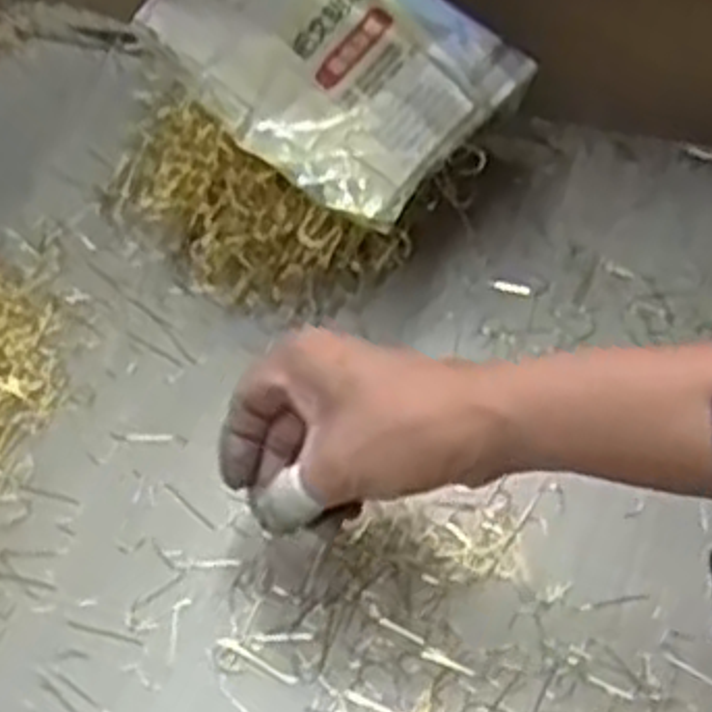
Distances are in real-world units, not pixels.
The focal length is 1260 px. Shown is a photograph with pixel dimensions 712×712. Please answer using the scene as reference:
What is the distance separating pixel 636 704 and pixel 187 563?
201mm

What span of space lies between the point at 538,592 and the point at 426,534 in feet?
0.18

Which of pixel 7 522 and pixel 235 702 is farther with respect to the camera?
pixel 7 522

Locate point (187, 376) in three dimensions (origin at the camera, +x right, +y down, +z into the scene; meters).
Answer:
(-0.084, 0.010, 0.626)

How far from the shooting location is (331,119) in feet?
1.92

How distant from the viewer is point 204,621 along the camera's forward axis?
1.762 feet

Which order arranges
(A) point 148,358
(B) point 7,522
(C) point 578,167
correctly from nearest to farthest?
(B) point 7,522
(A) point 148,358
(C) point 578,167

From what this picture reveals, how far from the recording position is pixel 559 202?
2.295ft

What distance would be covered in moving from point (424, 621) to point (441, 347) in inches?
6.02

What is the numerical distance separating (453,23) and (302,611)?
0.27 meters

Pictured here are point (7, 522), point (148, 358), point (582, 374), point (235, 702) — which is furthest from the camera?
point (148, 358)

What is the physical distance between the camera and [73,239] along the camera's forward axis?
2.236 ft

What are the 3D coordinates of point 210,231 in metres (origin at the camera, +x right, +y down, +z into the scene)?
(-0.074, -0.063, 0.642)

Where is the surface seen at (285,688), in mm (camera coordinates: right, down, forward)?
(-29, 139, 518)

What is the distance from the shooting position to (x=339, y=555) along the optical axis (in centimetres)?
55.4

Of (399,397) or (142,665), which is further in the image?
(142,665)

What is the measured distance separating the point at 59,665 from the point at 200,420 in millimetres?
138

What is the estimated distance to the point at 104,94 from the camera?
30.24 inches

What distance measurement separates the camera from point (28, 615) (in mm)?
542

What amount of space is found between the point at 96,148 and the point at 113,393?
0.602 feet

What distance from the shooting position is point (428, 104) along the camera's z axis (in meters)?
0.59

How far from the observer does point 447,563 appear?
21.89 inches

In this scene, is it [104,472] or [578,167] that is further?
[578,167]
